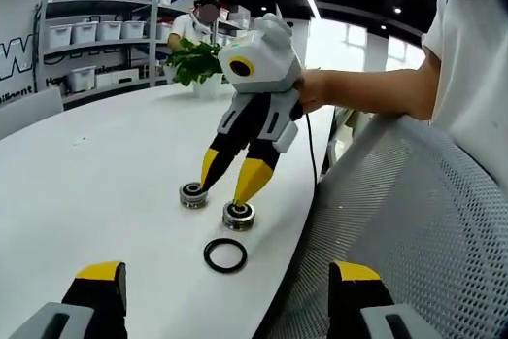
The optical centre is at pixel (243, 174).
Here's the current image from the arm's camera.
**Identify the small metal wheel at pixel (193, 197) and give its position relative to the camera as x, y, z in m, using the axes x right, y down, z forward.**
-0.057, 0.035, 0.272

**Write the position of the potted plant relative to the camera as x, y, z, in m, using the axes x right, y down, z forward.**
-0.183, -0.492, 0.832

